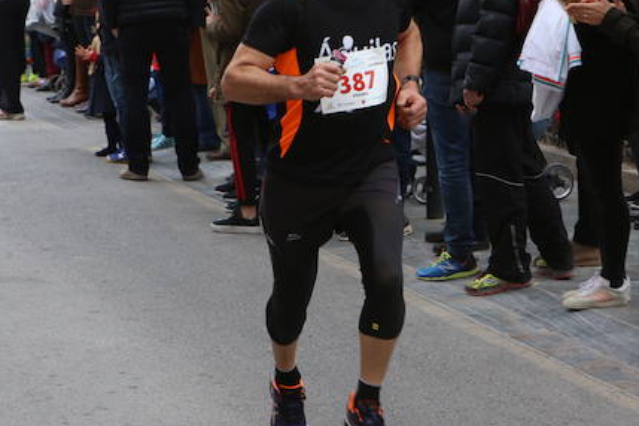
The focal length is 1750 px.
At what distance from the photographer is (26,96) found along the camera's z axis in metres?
16.7

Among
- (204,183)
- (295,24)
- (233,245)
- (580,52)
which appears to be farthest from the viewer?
(204,183)

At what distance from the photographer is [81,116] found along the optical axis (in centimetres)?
1518

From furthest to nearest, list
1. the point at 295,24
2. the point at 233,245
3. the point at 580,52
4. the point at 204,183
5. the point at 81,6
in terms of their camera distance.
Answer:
the point at 81,6
the point at 204,183
the point at 233,245
the point at 580,52
the point at 295,24

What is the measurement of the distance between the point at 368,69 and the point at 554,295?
117 inches

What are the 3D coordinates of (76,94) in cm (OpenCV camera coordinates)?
(-220, -107, 1578)

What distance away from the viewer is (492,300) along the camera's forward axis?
835cm

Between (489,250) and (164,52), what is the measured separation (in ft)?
10.6

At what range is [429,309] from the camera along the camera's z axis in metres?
8.18

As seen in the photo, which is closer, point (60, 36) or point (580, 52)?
point (580, 52)

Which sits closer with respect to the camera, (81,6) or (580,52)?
(580,52)

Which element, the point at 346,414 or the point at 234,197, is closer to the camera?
the point at 346,414

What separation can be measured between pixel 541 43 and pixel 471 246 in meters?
1.50

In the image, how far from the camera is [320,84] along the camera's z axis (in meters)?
5.36

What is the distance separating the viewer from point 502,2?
8.12m

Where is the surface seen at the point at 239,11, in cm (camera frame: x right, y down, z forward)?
(-47, -117, 1010)

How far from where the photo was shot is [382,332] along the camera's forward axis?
5.72 metres

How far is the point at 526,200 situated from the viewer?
8.49 meters

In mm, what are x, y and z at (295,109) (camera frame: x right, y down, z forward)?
(-78, -338, 5706)

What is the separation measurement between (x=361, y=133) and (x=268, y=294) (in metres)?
2.81

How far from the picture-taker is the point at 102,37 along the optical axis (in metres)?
12.3

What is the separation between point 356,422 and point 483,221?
12.1 ft

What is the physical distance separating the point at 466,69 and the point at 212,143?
4.99 meters
